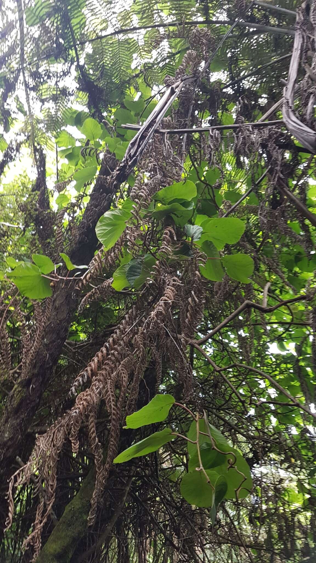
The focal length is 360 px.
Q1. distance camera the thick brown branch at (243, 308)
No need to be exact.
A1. 90 cm

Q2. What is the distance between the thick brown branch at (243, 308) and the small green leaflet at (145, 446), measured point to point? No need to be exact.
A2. 40 cm

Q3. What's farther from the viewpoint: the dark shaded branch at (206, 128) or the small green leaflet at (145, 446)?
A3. the dark shaded branch

